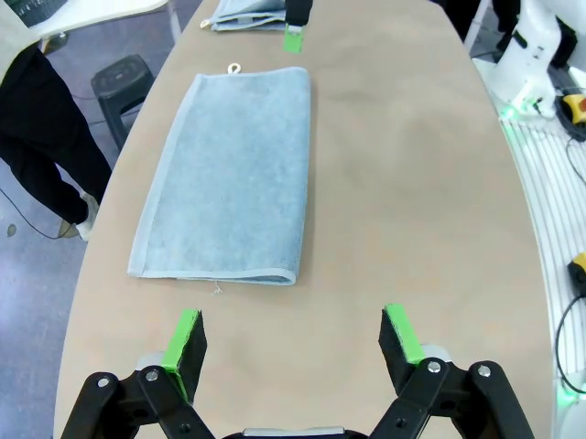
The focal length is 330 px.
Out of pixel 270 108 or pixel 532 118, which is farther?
pixel 532 118

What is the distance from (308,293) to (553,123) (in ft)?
2.737

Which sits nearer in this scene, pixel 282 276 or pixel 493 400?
pixel 493 400

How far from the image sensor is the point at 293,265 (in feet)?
1.153

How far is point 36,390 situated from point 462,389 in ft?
5.464

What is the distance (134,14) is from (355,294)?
0.886 meters

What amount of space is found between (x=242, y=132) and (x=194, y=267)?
0.200 metres

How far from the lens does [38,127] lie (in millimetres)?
732

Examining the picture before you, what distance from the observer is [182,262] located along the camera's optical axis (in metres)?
0.362

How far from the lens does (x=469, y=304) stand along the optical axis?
0.339 m

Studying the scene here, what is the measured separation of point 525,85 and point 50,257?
1929 mm

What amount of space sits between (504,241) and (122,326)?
48.0 cm

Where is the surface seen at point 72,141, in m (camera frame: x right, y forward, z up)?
(-0.697, 0.875, 0.270)

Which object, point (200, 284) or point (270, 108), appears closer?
point (200, 284)

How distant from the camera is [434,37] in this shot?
58.2 centimetres

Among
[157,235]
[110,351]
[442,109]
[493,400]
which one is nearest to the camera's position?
[493,400]

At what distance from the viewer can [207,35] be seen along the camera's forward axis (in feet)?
1.887

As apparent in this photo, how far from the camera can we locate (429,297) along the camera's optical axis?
0.344 m

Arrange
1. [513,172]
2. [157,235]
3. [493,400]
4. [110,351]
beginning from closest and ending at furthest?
[493,400] < [110,351] < [157,235] < [513,172]

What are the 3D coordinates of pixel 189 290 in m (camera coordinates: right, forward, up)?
(-0.113, 0.349, -0.071)

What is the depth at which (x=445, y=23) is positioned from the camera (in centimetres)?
61.9

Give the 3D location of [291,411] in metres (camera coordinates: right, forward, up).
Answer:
(0.000, 0.293, -0.183)

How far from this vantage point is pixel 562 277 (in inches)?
19.24
